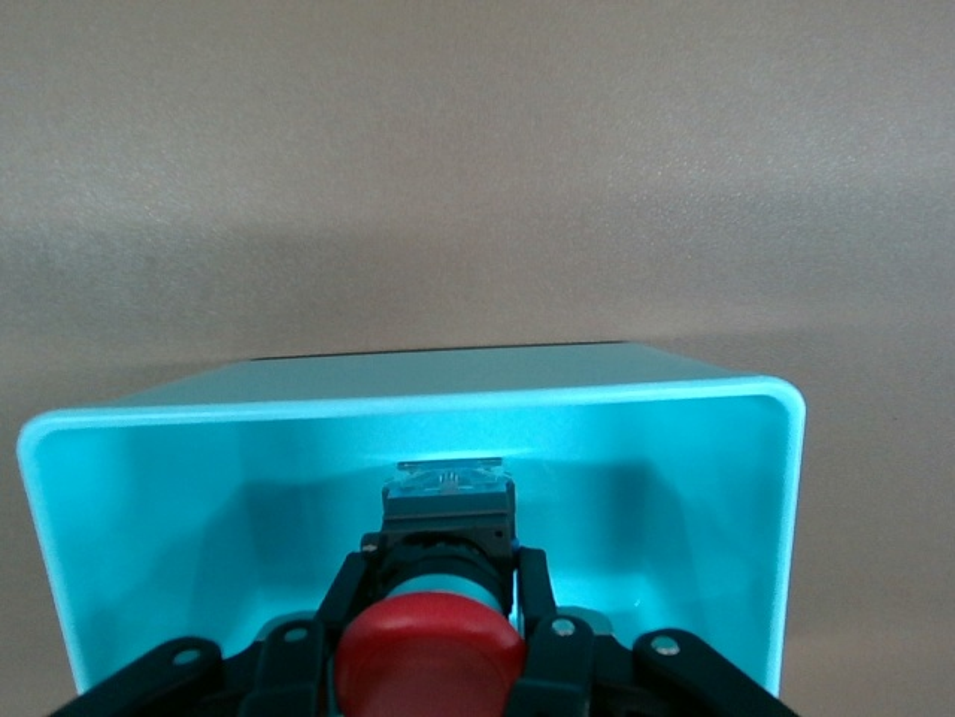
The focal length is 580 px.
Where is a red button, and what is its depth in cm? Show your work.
Location: (430, 657)
Edges: (336, 653), (524, 653)
Apparent size = 524 - 336 = 188 px
True size ≈ 3.6 cm
Depth = focal length × true size / apparent size = 580 × 3.6 / 188 = 11.1 cm
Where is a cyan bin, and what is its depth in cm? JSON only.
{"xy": [420, 404], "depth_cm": 13.0}
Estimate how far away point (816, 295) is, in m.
0.176
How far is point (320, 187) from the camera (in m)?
0.165
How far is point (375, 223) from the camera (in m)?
0.168
